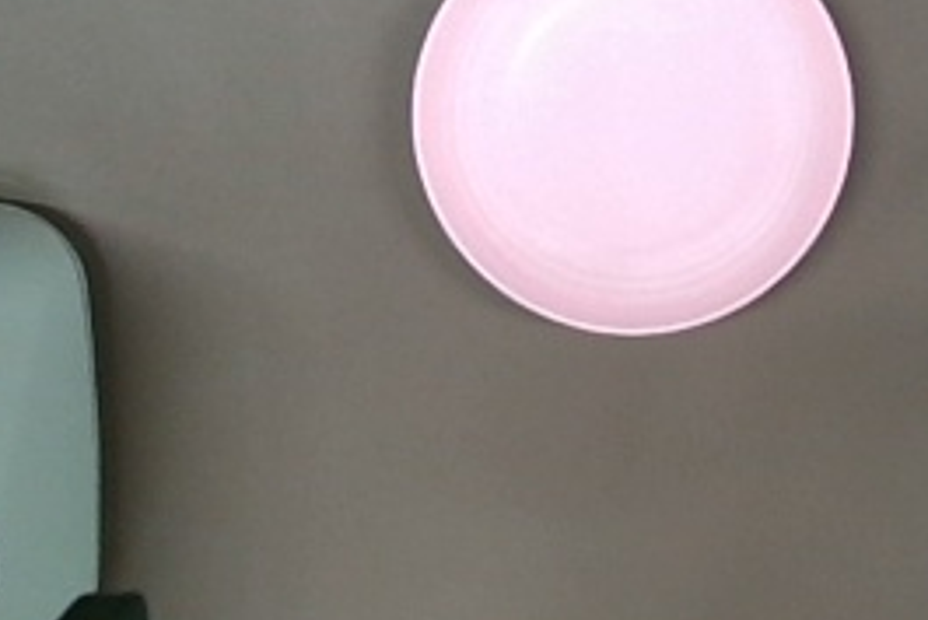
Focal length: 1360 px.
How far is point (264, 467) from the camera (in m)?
0.670
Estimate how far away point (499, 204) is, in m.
0.636
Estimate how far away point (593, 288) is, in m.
0.637
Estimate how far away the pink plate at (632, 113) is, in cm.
62.0
